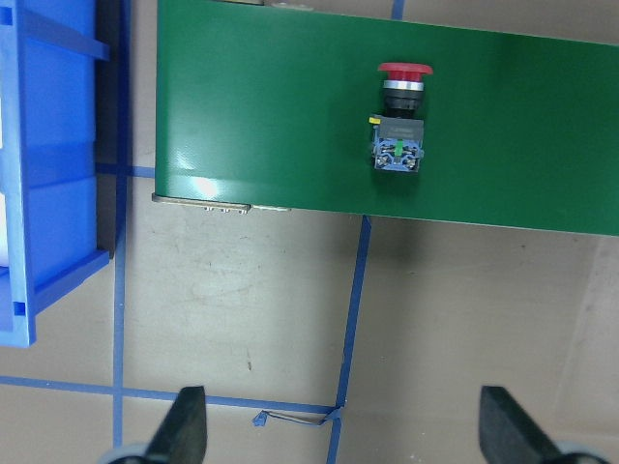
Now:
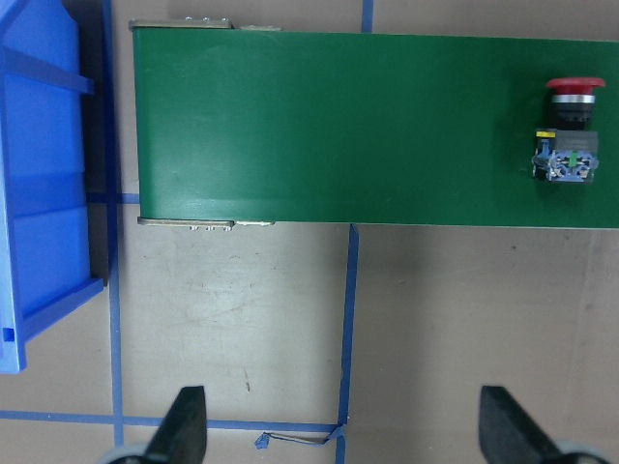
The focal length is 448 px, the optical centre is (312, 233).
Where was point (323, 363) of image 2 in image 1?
[325, 348]
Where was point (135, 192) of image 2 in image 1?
[147, 166]
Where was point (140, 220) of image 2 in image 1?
[155, 198]
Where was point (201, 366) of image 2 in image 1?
[204, 344]
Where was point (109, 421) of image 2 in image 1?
[109, 392]
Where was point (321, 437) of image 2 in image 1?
[318, 418]
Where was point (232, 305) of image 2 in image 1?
[239, 286]
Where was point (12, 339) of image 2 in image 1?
[22, 313]
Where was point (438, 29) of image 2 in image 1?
[470, 19]
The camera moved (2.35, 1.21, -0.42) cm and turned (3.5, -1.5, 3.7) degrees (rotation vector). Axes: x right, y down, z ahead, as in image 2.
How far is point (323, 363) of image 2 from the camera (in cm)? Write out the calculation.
Same point in image 1: (325, 348)
Lens distortion: small
With the camera's turn undone = (325, 348) rotated by (-3.5, 1.5, -3.7) degrees = (346, 376)
Shift in x = 346 - 323 = 23 px
Pixels from centre = 346 - 312 = 34 px
Depth = (focal length * move right - pixels from centre * move ahead) / shift = (448 * 2.35 - 34 * (-0.42)) / 23 = (1052.8 - (-14.28)) / 23 = 1067.08 / 23 = 46.4 cm
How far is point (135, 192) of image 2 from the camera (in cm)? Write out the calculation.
Same point in image 1: (147, 166)
Lens distortion: small
With the camera's turn undone = (147, 166) rotated by (-3.5, 1.5, -3.7) degrees = (158, 204)
Shift in x = 158 - 135 = 23 px
Pixels from centre = 158 - 312 = -154 px
Depth = (focal length * move right - pixels from centre * move ahead) / shift = (448 * 2.35 - (-154) * (-0.42)) / 23 = (1052.8 - 64.68) / 23 = 988.12 / 23 = 43.0 cm
